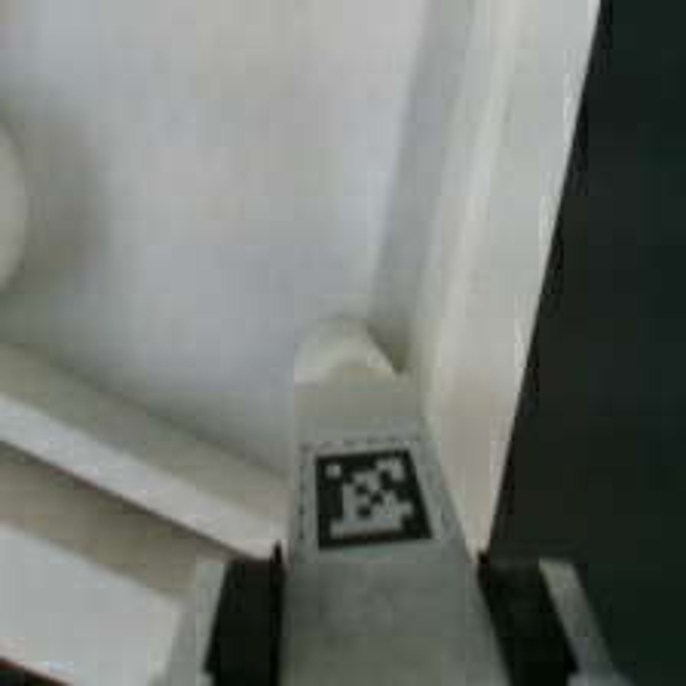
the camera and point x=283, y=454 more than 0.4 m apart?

no

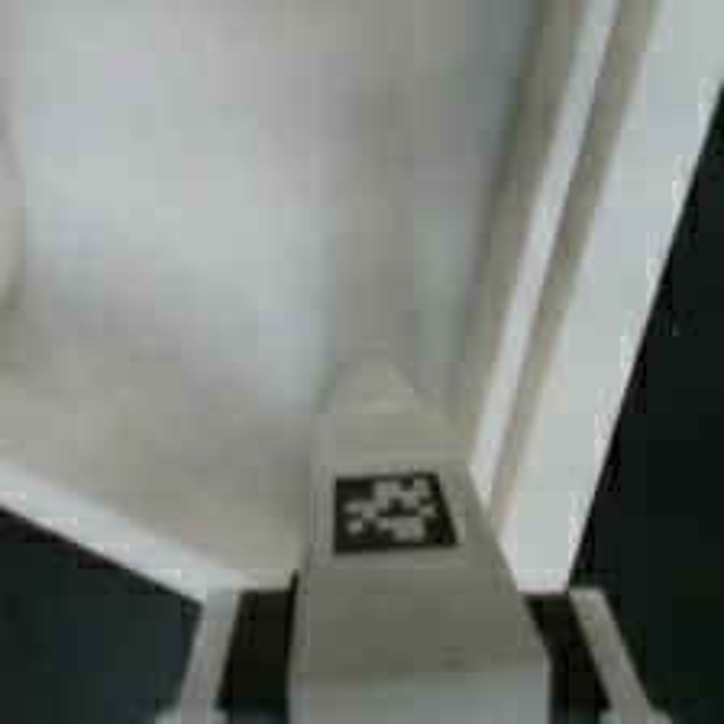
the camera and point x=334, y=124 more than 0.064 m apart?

yes

